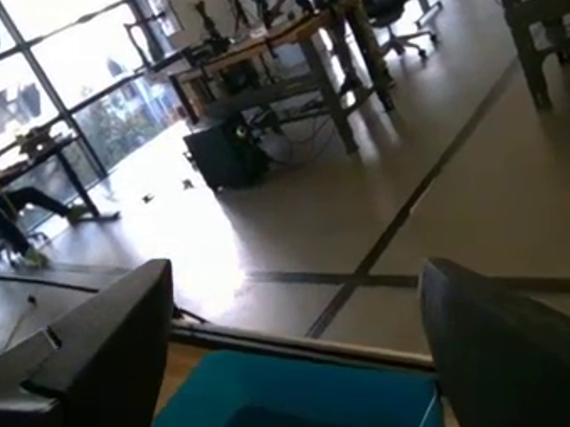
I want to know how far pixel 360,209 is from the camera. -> It's roughly 288.8 cm from the lens.
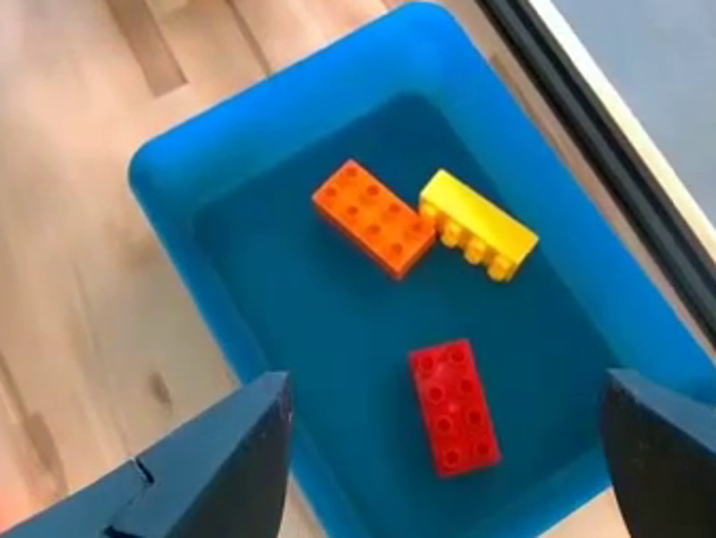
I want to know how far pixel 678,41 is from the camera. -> It's roughly 138.9 cm from the lens.
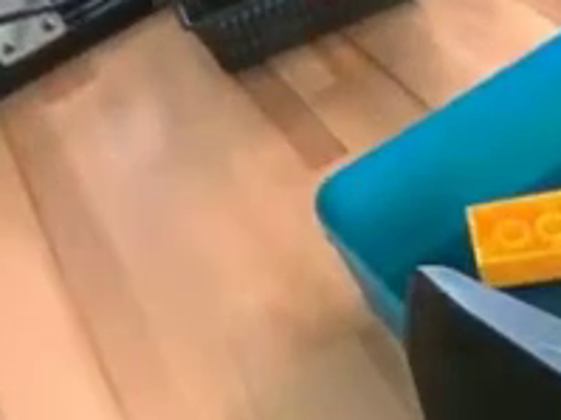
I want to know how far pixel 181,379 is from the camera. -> It's roughly 43.1 cm from the lens.
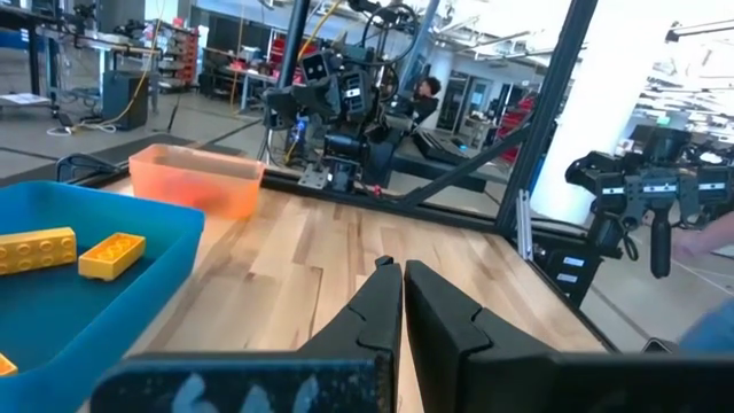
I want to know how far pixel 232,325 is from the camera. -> It's roughly 34.1 cm from the lens.
